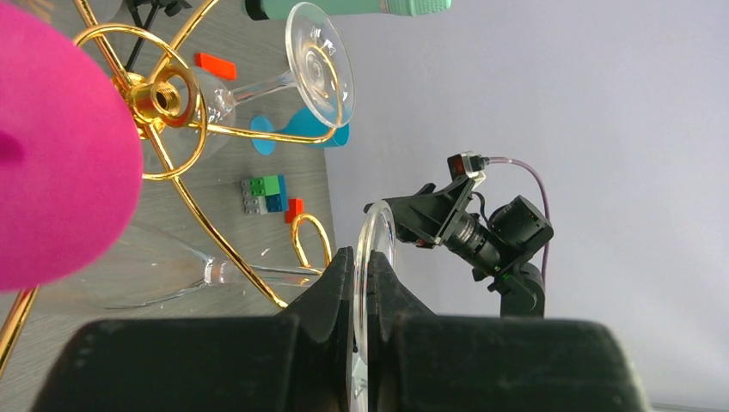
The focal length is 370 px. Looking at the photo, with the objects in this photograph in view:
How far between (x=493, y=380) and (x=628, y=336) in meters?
0.959

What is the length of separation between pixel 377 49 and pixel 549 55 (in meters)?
0.380

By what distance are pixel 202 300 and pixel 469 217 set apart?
41.0 cm

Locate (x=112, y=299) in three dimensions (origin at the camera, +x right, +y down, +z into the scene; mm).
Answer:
(-295, 108, 430)

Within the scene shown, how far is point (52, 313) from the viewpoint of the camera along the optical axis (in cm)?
37.4

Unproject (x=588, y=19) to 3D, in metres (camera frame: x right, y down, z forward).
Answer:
(0.441, -0.371, 0.725)

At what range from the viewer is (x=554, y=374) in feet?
0.099

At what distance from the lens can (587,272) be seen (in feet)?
2.581

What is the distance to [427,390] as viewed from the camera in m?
0.030

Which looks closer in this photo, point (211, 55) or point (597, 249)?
point (211, 55)

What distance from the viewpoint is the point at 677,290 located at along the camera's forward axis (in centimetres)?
72.9

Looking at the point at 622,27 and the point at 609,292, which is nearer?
the point at 622,27

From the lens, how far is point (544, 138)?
2.568ft

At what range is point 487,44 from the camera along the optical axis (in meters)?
0.801

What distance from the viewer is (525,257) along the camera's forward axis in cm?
50.6

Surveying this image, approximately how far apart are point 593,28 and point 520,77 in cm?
15.4

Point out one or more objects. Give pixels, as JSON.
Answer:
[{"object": "clear wine glass", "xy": [378, 236]}]

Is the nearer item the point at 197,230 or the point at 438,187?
the point at 197,230
